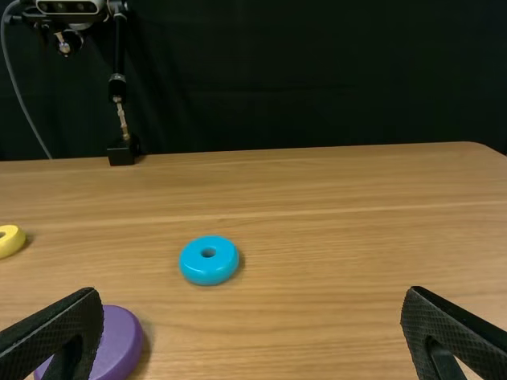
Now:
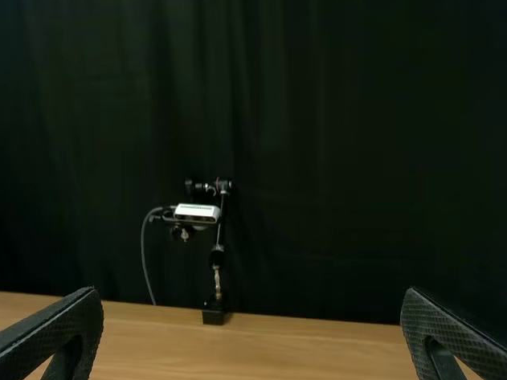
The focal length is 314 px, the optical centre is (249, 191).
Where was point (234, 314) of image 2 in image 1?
[147, 156]
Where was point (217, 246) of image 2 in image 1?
[116, 75]
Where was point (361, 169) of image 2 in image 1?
out of view
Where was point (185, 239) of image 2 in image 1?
[65, 52]
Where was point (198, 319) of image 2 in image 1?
[104, 163]
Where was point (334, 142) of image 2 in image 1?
out of view
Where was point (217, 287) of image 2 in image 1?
[123, 125]
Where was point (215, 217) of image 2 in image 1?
[96, 4]
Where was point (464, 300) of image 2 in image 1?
[383, 122]
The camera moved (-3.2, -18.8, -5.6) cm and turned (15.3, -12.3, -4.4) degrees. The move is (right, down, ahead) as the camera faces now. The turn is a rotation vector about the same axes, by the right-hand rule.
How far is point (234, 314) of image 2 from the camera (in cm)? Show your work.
Same point in image 1: (147, 156)
Lens distortion: small
Corrected for the turn = (147, 156) rotated by (-15.3, 12.3, 4.4) degrees = (217, 235)
Disparity in y = 235 - 314 = -79 px
Pixels from centre = 235 - 191 = 44 px
Depth = (focal length * move down - pixels from centre * move ahead) / disparity = (314 * (-18.8) - 44 * (-5.6)) / (-79) = (-5903.2 - (-246.4)) / (-79) = -5656.8 / (-79) = 71.6 cm
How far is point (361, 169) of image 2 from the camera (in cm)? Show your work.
Same point in image 1: out of view, so can't triangulate
Depth ~ 67.4 cm
